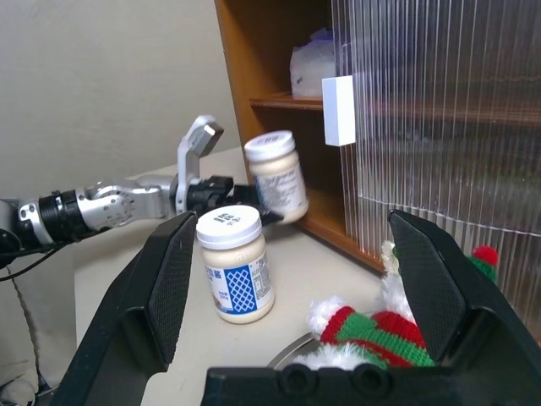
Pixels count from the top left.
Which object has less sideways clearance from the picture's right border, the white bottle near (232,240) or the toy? The toy
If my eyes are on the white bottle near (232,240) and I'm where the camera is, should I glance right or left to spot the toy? Right
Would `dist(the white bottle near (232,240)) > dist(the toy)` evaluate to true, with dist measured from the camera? Yes
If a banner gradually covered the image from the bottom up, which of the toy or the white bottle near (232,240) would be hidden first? The toy
